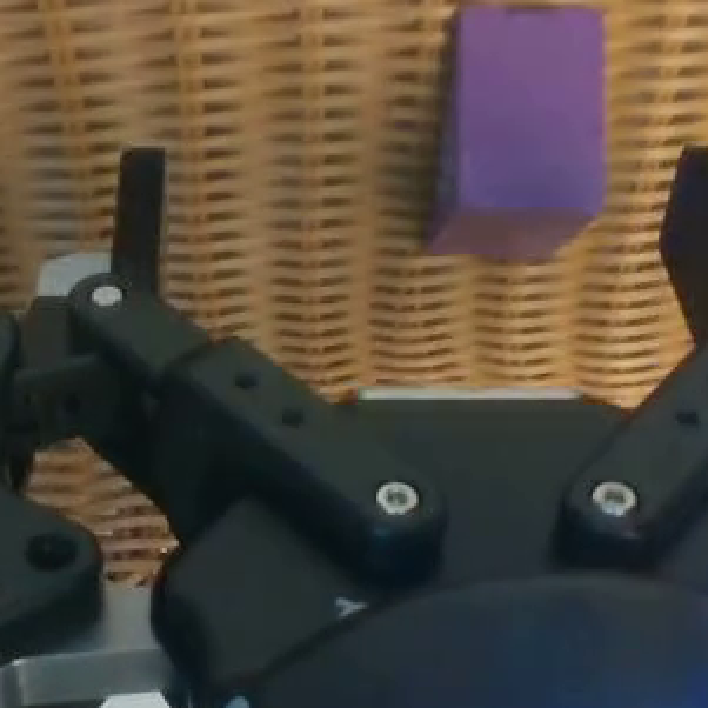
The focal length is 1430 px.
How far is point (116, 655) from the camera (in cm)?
14.3
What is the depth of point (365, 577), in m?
0.134
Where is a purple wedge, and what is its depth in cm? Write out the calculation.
Location: (521, 125)
Edges: (443, 123), (604, 141)
Size in pixels = sqrt((604 - 443)^2 + (141 - 123)^2) = 162 px
Physical size ≈ 3.2 cm
Distance = focal length * physical size / size in pixels = 1430 * 3.2 / 162 = 28.2 cm
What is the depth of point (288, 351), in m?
0.349
